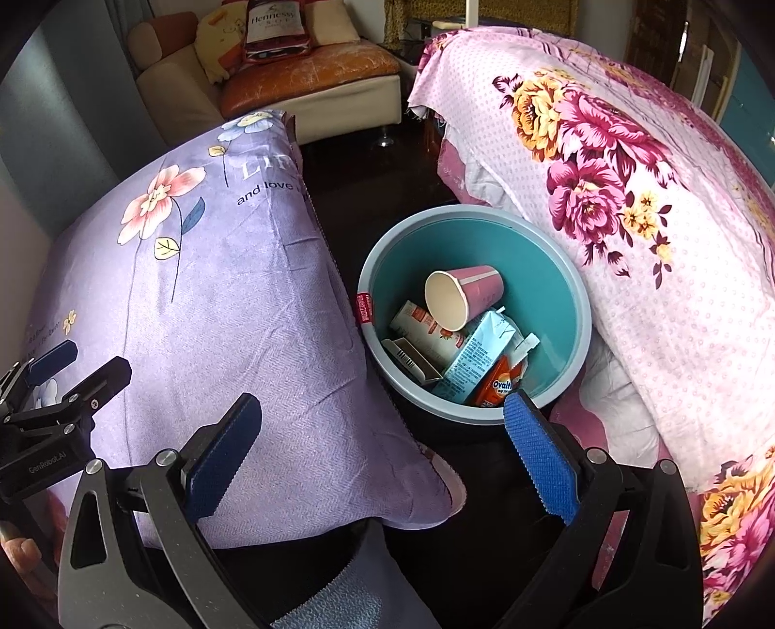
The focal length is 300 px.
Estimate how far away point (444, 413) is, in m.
0.218
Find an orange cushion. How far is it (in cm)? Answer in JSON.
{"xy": [310, 72], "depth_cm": 73.3}
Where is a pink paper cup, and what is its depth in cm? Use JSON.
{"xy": [464, 292], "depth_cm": 31.8}
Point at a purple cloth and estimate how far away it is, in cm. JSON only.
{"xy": [218, 290], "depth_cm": 22.7}
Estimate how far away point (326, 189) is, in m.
1.028
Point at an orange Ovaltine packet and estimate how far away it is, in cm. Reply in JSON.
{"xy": [499, 384], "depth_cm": 32.5}
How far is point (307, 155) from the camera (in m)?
1.104
